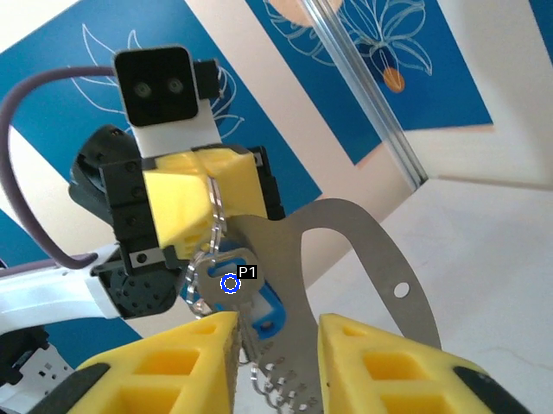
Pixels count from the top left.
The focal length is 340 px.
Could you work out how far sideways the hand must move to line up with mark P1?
left: 1.8 cm
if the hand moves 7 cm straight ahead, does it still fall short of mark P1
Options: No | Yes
No
